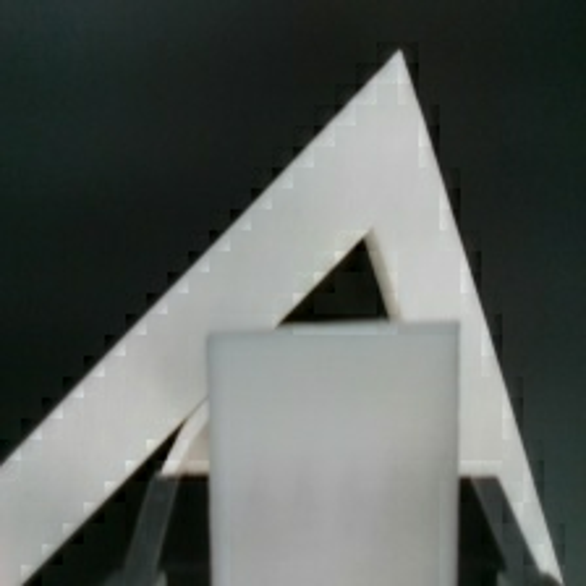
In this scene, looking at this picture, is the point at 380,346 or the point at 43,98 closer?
the point at 380,346

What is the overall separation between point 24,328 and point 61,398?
19 millimetres

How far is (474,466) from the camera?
0.121m

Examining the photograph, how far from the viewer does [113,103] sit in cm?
14.4

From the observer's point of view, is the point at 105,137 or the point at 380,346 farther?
the point at 105,137

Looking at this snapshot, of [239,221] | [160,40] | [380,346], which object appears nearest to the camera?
[380,346]

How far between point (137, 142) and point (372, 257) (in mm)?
85

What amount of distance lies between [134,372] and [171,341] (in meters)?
0.012

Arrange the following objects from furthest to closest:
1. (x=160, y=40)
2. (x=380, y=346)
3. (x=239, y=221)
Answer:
(x=160, y=40), (x=239, y=221), (x=380, y=346)

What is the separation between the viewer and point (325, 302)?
0.484 ft

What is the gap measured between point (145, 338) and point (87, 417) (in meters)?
0.022

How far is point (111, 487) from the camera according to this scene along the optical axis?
122 millimetres

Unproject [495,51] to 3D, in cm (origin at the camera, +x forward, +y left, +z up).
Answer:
(14.4, -6.9, 4.6)

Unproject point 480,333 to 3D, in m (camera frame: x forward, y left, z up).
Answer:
(0.118, -0.052, -0.007)

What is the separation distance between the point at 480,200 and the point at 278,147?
72 mm

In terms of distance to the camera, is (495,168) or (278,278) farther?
(495,168)

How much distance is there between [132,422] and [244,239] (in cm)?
4.5

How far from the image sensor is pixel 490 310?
0.489 feet

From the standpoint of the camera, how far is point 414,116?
0.380 feet

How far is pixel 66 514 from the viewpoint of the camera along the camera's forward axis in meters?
0.122

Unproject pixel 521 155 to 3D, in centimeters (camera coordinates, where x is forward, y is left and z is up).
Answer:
(14.6, -7.9, 2.6)

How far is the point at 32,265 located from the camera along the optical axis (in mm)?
147

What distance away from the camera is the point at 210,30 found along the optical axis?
14.3cm
